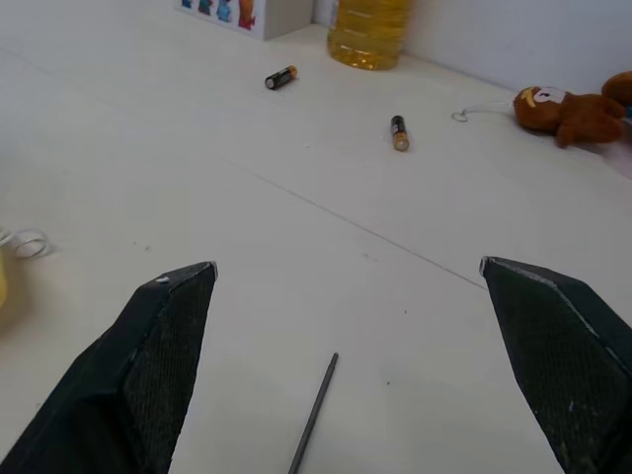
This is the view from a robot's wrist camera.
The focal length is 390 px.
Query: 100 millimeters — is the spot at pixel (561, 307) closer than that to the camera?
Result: yes
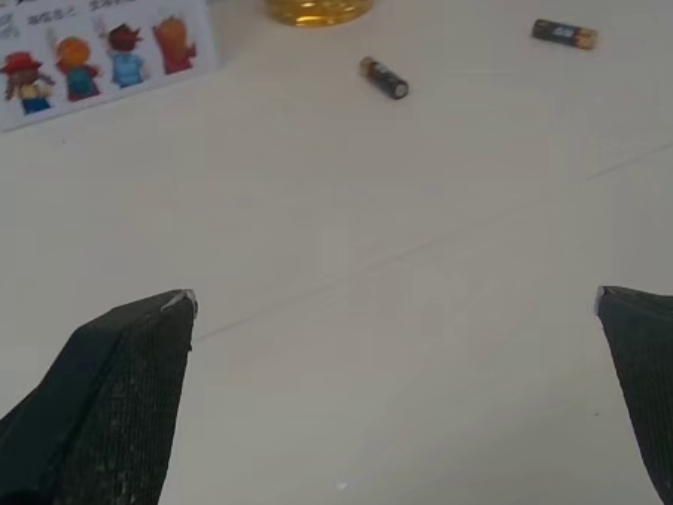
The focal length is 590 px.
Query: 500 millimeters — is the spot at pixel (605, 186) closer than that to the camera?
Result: yes
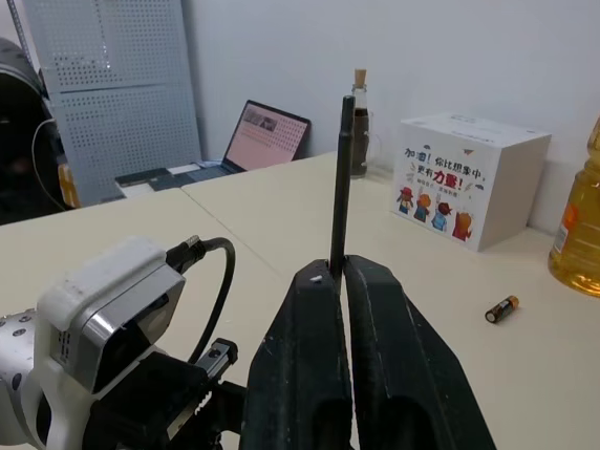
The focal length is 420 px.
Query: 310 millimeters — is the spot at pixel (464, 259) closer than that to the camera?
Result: no
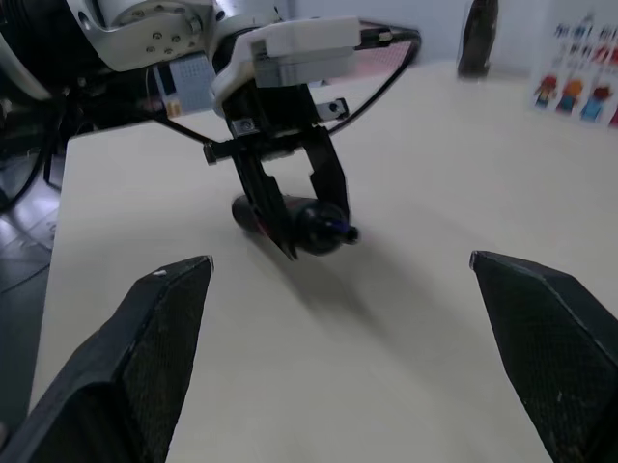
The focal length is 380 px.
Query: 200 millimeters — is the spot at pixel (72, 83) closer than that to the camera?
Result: no
